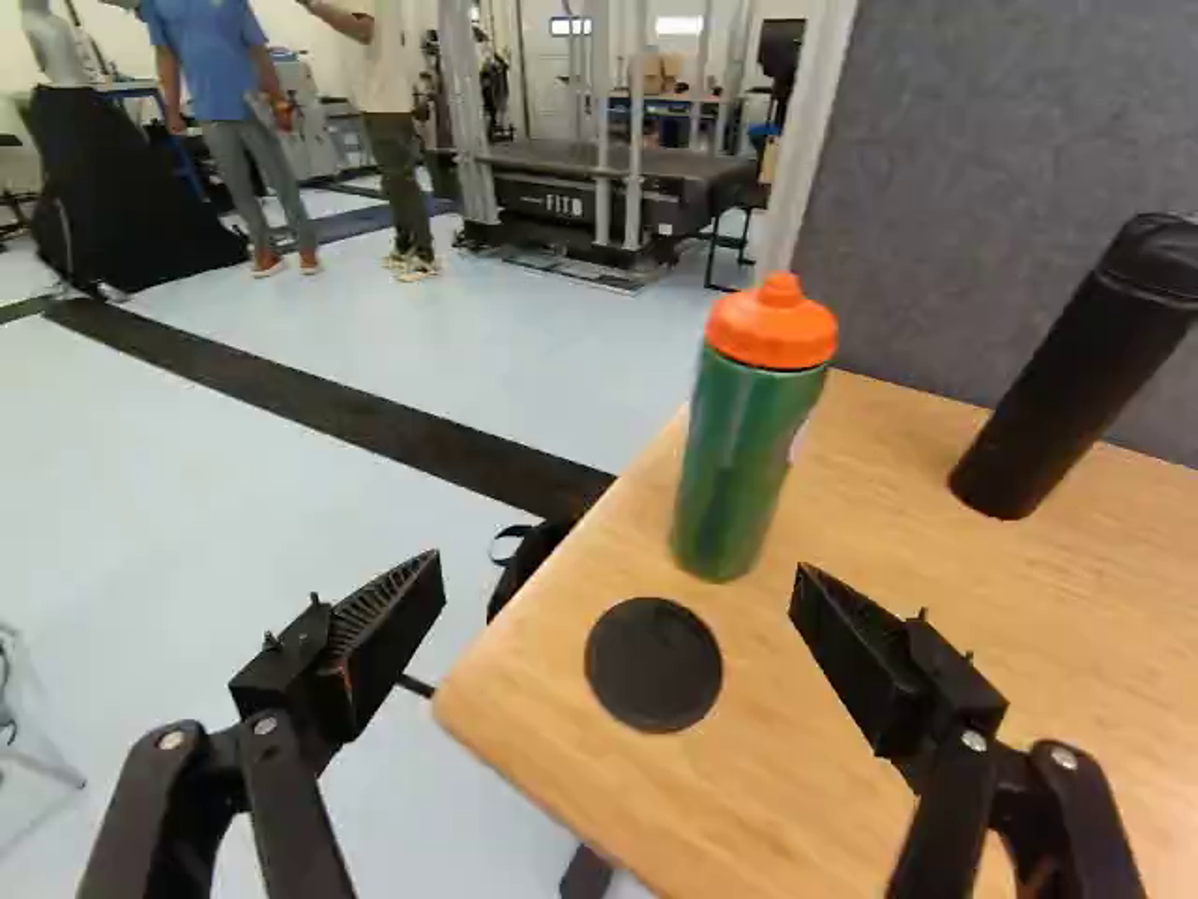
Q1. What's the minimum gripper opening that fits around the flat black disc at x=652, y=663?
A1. 9 cm

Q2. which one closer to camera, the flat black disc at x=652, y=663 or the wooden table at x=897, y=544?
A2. the flat black disc

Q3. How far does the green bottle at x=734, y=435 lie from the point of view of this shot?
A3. 25 cm

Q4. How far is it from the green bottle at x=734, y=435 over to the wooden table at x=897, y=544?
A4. 23 cm

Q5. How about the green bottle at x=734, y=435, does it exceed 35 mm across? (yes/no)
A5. yes

